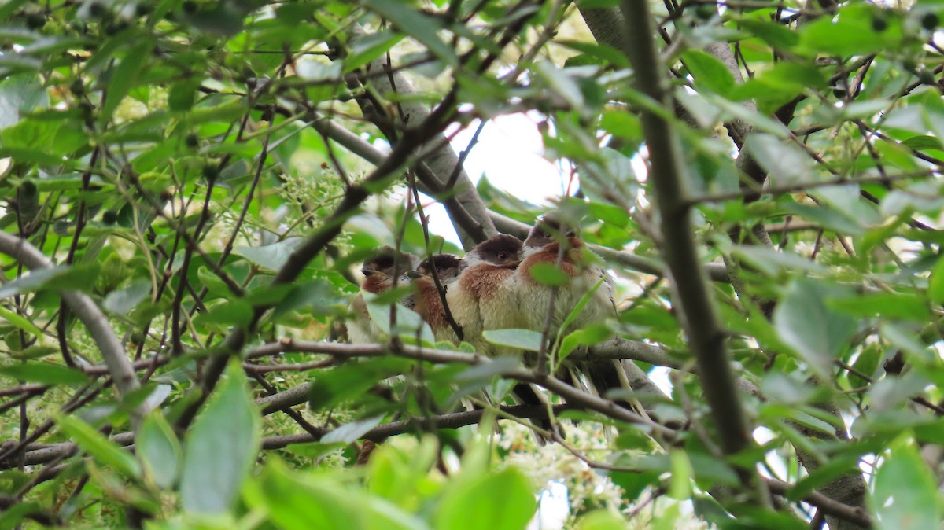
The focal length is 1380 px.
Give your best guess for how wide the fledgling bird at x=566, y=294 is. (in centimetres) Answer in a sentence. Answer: I'd say 5.8 cm.
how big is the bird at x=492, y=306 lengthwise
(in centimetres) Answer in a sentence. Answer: It's 12.8 cm long.
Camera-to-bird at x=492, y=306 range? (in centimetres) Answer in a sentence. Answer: The camera is 83.8 cm from the bird at x=492, y=306.
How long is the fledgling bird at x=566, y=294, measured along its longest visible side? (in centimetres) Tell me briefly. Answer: Around 12.2 cm long.
